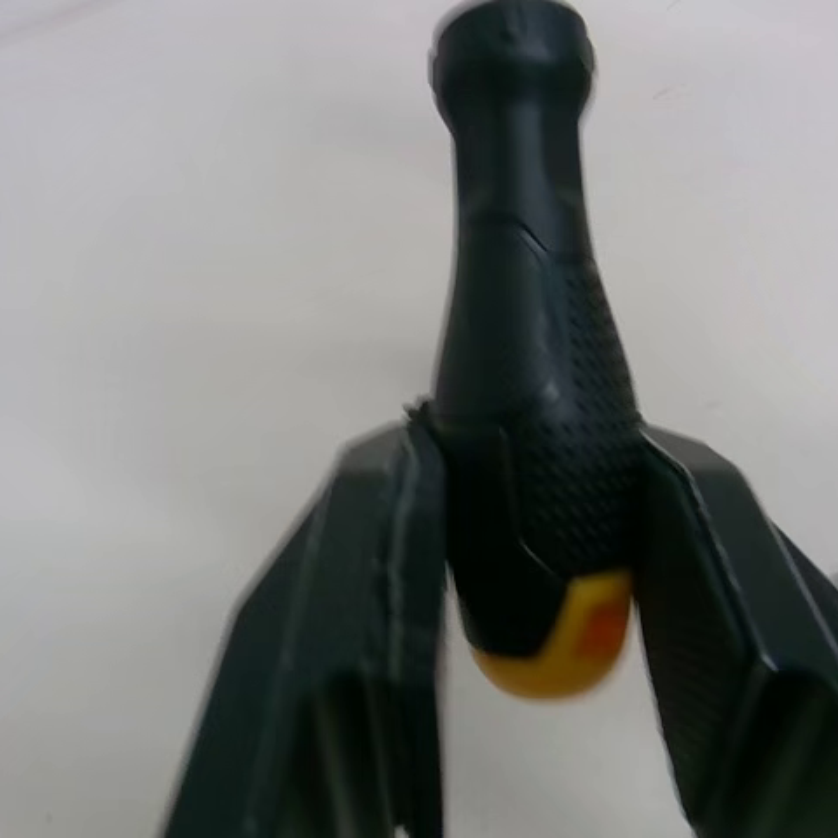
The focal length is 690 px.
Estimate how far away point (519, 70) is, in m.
0.083
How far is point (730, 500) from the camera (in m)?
0.068
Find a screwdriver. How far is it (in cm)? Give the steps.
Pixel: (526, 334)
Opposite edges: (438, 360), (618, 337)
Span in pixels = sqrt((618 - 438)^2 + (360 - 337)^2) = 181 px
Actual span ≈ 2.2 cm
Distance = focal length * actual span / span in pixels = 690 * 2.2 / 181 = 8.4 cm
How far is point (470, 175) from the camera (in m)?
0.086
